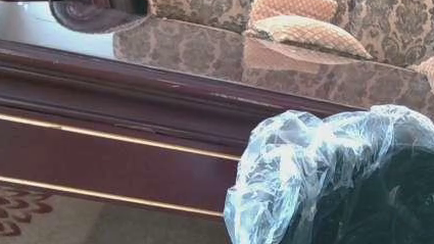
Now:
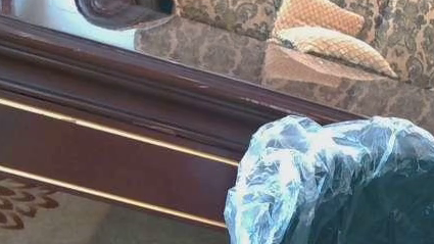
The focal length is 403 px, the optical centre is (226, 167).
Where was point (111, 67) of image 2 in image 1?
[89, 75]
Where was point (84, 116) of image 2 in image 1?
[70, 123]
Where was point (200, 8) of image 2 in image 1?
[176, 5]
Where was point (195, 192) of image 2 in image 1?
[178, 184]
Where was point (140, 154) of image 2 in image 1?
[124, 153]
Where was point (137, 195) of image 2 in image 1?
[124, 191]
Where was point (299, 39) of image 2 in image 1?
[275, 28]
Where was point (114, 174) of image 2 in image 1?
[102, 173]
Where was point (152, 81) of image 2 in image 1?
[128, 84]
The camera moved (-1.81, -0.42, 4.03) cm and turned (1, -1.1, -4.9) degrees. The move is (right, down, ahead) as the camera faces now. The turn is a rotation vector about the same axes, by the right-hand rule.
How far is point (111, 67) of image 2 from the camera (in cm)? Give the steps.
Match in image 1: (89, 75)
Lens distortion: small
Corrected for the turn = (89, 75) rotated by (-1, 1.1, 4.9) degrees = (106, 72)
Disparity in x = 106 - 111 = -5 px, too small to triangulate
Depth by eye ≈ 43.3 cm
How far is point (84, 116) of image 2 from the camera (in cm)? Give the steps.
Match in image 1: (70, 123)
Lens distortion: small
Corrected for the turn = (70, 123) rotated by (-1, 1.1, 4.9) degrees = (83, 118)
Disparity in y = 118 - 116 = 2 px, too small to triangulate
Depth by eye ≈ 48.6 cm
